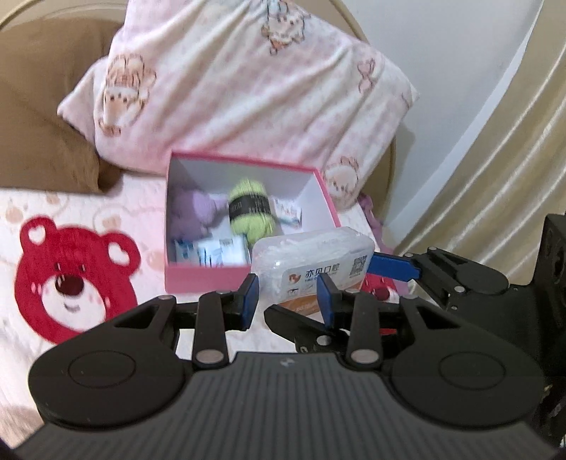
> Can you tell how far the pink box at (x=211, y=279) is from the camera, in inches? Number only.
13
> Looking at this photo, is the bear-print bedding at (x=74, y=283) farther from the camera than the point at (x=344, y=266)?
yes
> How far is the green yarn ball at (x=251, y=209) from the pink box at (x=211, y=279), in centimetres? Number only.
14
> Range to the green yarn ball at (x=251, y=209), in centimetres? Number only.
43
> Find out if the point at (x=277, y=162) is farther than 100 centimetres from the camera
no
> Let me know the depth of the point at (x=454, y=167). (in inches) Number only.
33
